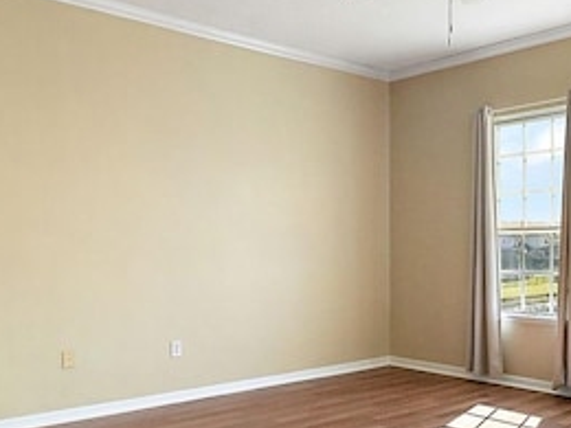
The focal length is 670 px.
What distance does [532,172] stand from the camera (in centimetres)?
579

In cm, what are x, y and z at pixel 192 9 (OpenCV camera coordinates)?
(-66, -154, 541)

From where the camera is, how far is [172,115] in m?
5.66

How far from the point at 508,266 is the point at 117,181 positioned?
11.1ft

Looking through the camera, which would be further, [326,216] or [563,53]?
[326,216]

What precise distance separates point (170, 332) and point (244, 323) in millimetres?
682

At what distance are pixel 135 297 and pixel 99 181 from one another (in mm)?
909

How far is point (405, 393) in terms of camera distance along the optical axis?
18.0ft

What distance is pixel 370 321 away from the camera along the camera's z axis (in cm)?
678

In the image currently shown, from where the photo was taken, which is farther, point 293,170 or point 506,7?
point 293,170

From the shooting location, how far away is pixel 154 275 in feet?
18.1

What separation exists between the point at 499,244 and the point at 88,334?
3.46 m

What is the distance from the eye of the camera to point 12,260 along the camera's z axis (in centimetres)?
494

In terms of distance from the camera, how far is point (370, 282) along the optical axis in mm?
6805

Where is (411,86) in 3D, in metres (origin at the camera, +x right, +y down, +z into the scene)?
(1.31, -1.29, 6.80)

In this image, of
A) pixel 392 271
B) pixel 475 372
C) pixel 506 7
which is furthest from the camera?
pixel 392 271

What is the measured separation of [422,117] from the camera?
262 inches

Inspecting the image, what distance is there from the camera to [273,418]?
486 cm

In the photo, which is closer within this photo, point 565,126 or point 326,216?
point 565,126

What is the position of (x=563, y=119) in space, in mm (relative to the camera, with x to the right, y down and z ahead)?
(2405, -822, 5536)

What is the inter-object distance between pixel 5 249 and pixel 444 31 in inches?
146

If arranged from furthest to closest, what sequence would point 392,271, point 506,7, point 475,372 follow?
point 392,271, point 475,372, point 506,7

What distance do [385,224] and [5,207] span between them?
3550 mm
